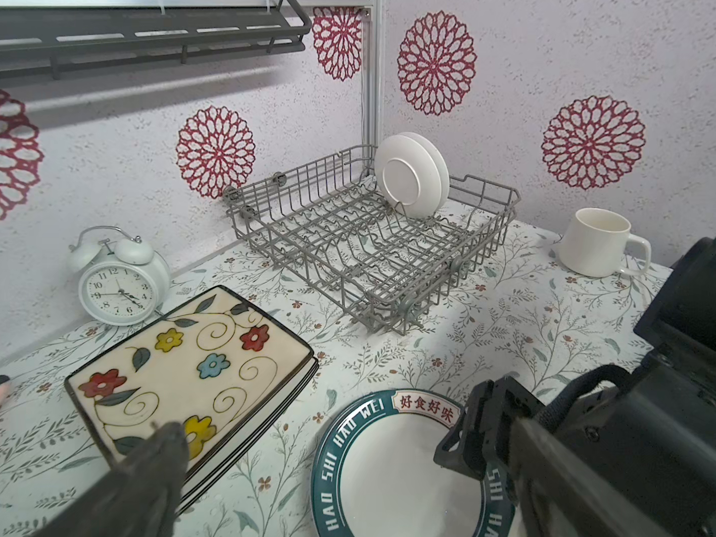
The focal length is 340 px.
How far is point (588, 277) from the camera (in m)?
0.60
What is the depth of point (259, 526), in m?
0.32
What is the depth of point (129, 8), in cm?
48.0
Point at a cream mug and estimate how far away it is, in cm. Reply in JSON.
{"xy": [595, 239], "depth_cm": 57.5}
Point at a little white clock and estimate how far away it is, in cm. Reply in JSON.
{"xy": [124, 281], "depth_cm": 49.8}
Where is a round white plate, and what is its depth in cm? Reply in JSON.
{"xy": [407, 172], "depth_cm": 71.8}
